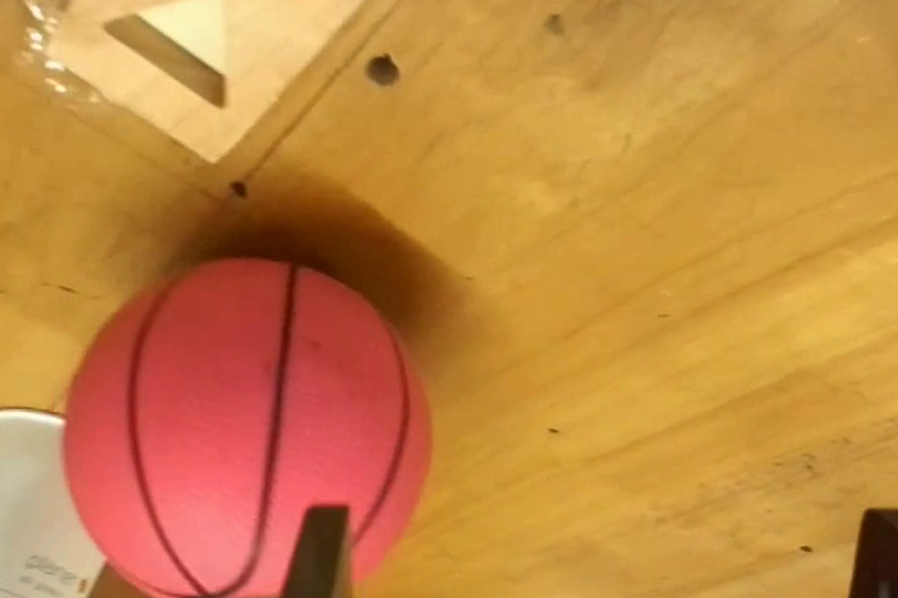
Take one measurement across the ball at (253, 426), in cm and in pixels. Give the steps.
True size ≈ 10.7 cm
Endpoints: (64, 466), (422, 391)
Size in pixels = sqrt((422 - 64)^2 + (466 - 391)^2) = 366 px
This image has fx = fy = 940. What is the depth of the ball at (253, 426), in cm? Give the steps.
Distance = focal length * true size / size in pixels = 940 * 10.7 / 366 = 27.5 cm
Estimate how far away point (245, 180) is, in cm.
30.1
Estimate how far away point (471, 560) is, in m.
0.508
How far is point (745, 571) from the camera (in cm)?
46.6
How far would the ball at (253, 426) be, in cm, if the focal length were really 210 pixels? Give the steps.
Distance = focal length * true size / size in pixels = 210 * 10.7 / 366 = 6.1 cm
